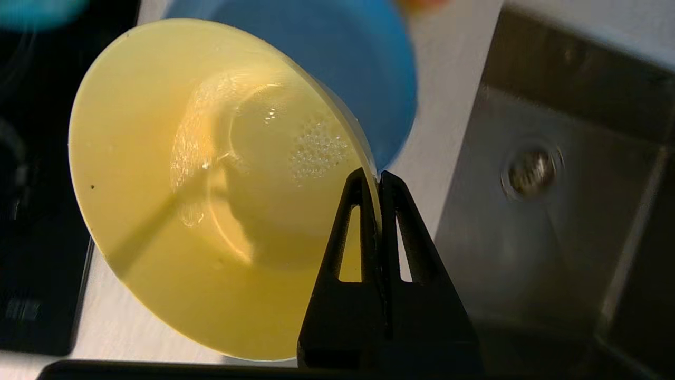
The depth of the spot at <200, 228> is 192 mm.
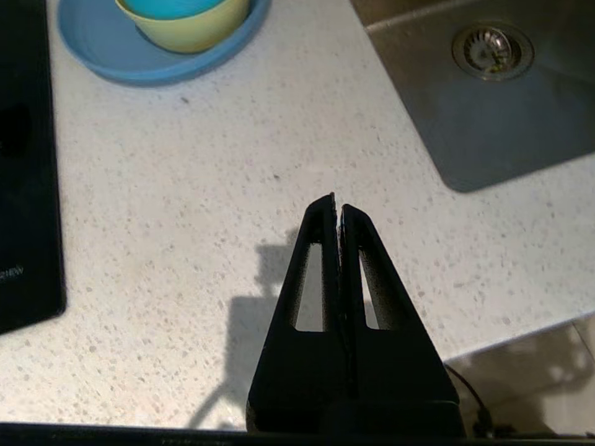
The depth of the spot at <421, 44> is 641 mm.
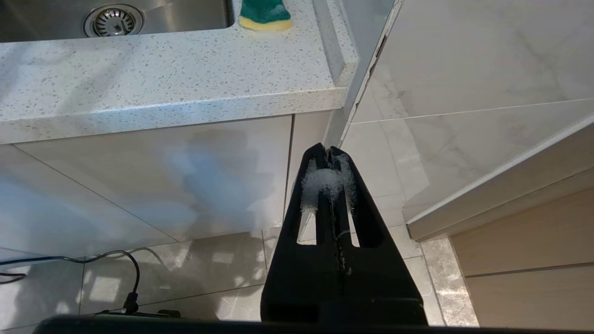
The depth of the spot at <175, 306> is 906 mm.
